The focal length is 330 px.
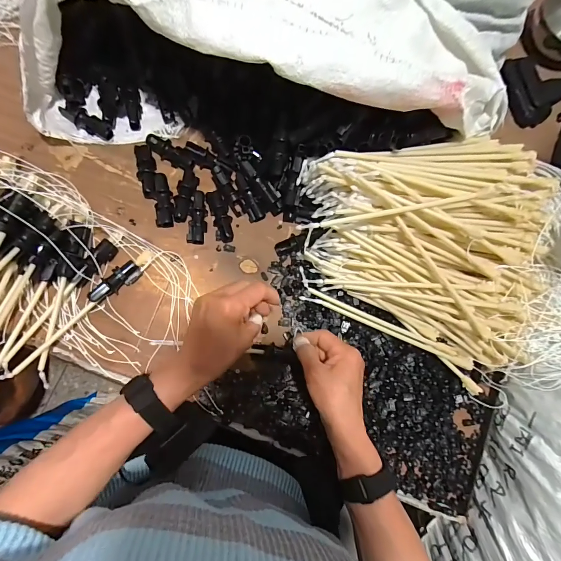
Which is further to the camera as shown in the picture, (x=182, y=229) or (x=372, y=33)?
(x=182, y=229)

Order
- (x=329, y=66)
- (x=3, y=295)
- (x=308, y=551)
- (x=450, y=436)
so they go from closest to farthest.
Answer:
(x=308, y=551) < (x=329, y=66) < (x=3, y=295) < (x=450, y=436)

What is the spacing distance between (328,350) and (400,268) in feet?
0.47

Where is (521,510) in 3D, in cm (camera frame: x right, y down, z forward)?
(29.5, 28.5, 39.3)

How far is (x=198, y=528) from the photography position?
0.675ft

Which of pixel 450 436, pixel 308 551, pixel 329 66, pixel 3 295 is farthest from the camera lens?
pixel 450 436

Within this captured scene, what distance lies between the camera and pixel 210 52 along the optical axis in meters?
0.31

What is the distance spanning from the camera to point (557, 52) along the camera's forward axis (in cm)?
55.5

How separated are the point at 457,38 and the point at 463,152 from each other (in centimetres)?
11.2

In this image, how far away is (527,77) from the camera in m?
0.55

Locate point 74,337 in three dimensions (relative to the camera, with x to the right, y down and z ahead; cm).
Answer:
(-24.6, 7.1, 38.1)

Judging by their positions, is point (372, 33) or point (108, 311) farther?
point (108, 311)

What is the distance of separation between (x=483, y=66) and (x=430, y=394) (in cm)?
37.4

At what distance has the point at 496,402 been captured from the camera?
1.432ft

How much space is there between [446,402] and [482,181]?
0.889 feet

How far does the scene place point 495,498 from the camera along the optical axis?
41.8 cm

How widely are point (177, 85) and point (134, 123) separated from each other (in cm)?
7.4

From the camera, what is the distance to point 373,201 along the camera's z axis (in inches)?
15.78

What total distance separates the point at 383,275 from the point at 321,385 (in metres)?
0.17

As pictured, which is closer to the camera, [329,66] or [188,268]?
[329,66]

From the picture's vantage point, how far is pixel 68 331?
0.38 meters

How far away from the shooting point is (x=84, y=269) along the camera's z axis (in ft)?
1.28

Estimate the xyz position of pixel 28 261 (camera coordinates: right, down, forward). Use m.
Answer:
(-0.281, -0.019, 0.362)
